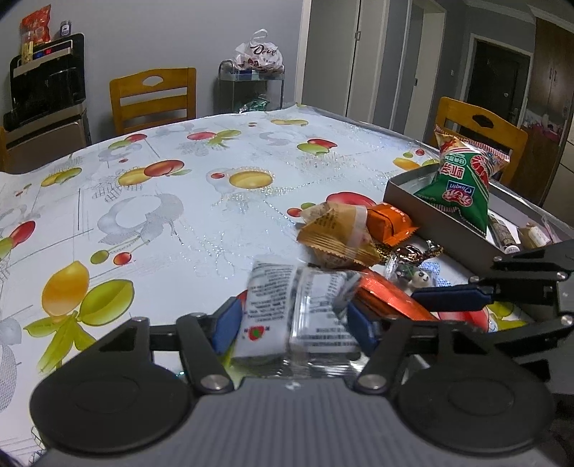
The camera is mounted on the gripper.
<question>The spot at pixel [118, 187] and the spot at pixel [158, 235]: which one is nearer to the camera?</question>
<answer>The spot at pixel [158, 235].</answer>
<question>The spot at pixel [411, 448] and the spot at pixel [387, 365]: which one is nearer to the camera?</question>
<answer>The spot at pixel [411, 448].</answer>
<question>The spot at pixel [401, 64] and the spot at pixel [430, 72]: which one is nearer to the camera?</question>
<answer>The spot at pixel [401, 64].</answer>
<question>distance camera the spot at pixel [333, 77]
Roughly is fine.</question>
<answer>2.25 metres.</answer>
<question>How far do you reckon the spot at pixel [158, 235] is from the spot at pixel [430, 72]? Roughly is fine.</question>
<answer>3.56 metres.</answer>
